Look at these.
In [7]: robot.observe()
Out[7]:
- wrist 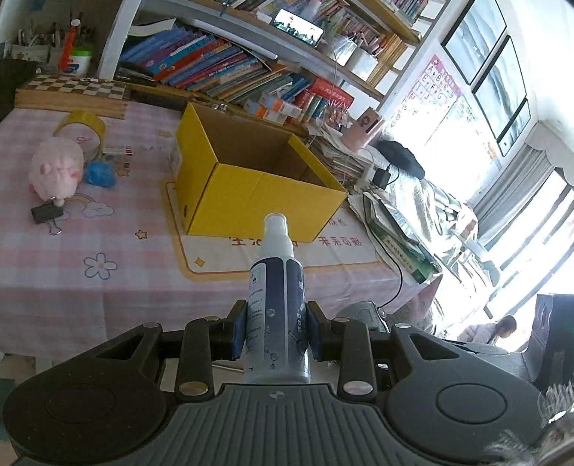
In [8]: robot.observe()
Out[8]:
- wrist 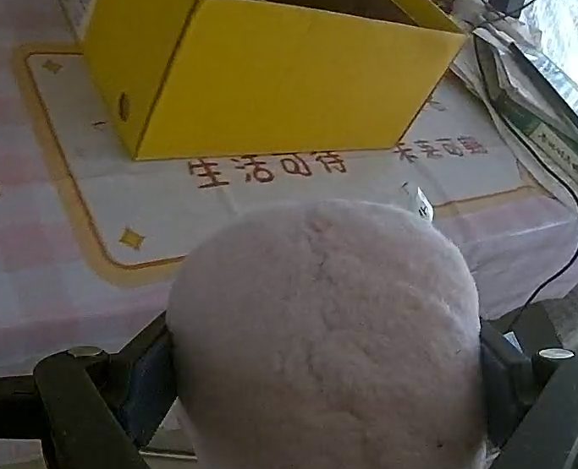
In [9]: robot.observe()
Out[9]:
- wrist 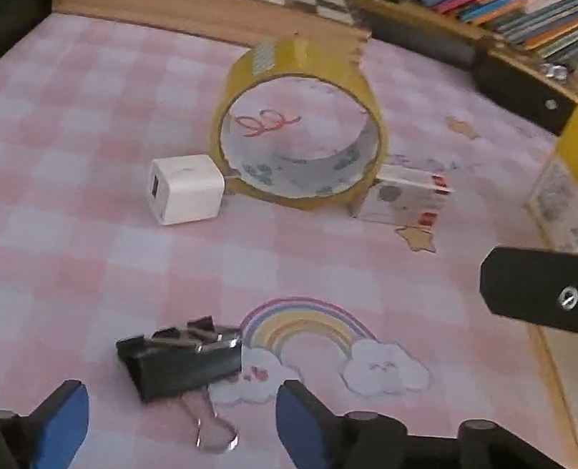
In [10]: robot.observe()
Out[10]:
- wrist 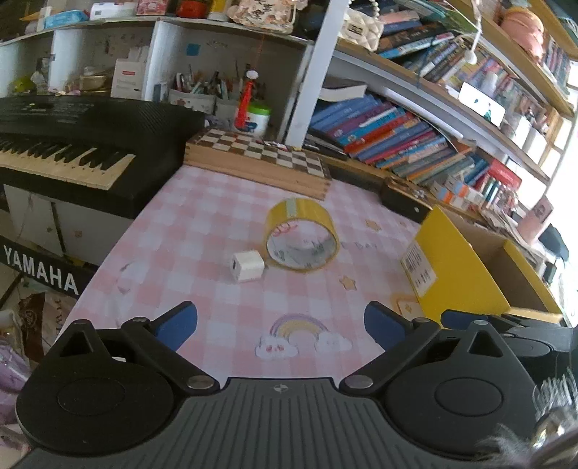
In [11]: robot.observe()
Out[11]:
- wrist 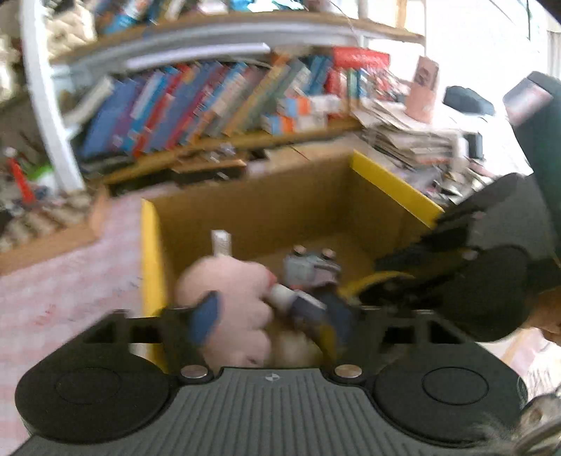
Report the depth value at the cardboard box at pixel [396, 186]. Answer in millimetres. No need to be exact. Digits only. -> 238
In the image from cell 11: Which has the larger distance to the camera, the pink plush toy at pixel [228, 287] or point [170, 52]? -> point [170, 52]
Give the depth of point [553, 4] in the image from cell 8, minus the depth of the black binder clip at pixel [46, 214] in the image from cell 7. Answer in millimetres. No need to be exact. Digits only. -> 1180
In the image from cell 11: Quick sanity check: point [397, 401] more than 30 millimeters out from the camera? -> Yes
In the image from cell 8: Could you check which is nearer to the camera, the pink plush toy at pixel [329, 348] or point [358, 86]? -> pink plush toy at pixel [329, 348]
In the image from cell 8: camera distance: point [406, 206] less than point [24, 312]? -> No
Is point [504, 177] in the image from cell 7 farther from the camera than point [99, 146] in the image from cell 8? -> Yes
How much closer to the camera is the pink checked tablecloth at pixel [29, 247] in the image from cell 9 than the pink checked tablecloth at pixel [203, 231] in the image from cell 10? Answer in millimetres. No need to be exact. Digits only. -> 133
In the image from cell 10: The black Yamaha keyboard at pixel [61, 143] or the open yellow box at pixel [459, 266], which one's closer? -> open yellow box
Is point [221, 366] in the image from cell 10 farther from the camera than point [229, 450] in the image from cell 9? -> Yes
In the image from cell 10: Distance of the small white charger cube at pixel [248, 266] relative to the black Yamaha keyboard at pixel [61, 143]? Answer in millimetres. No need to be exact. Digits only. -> 488
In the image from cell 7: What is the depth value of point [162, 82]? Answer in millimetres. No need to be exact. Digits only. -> 680
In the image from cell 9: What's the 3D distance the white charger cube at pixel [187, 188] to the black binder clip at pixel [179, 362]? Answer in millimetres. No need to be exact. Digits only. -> 93
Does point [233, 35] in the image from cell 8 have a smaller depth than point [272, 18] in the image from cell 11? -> Yes
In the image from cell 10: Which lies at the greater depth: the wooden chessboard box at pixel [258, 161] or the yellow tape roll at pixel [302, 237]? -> wooden chessboard box
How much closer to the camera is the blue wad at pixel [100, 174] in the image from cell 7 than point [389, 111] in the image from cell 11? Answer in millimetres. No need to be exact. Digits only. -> 203
